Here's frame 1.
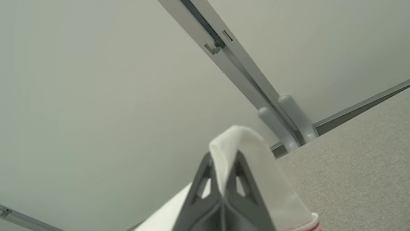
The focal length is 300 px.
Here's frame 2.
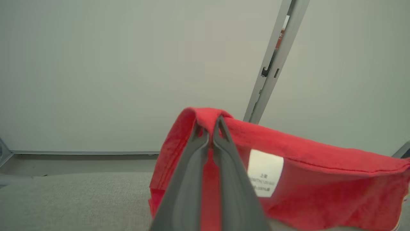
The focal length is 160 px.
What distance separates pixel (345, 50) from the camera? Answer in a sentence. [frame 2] I'd say 524 mm.
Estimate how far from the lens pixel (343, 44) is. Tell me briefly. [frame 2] 514 mm, roughly.
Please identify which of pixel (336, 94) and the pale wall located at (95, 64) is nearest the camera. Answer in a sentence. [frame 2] That would be the pale wall located at (95, 64).
